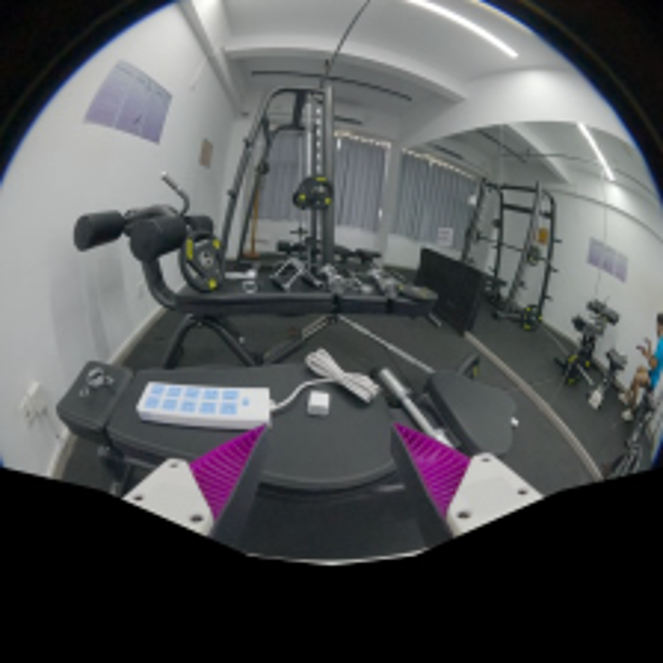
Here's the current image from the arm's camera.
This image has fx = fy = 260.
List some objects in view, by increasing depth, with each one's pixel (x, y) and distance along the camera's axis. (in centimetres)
- white power strip: [208, 406], 46.7 cm
- black weight bench: [155, 232], 61.2 cm
- black weight plate: [199, 253], 89.4 cm
- chrome dumbbell: [332, 279], 107.0 cm
- chrome dumbbell: [386, 285], 111.0 cm
- black flat panel: [457, 285], 254.2 cm
- gray curtain: [285, 176], 392.2 cm
- gray curtain: [359, 182], 420.1 cm
- gray curtain: [430, 196], 448.3 cm

